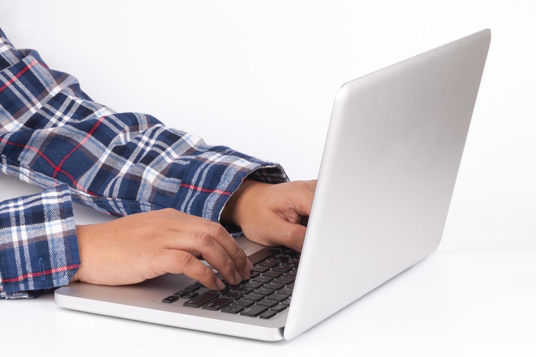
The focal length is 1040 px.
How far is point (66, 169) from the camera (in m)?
1.33
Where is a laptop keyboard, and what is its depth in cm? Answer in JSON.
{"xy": [252, 290], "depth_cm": 99.6}
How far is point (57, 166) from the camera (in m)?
1.33
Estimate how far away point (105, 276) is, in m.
1.02
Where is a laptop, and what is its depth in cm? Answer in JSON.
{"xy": [347, 209], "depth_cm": 89.0}
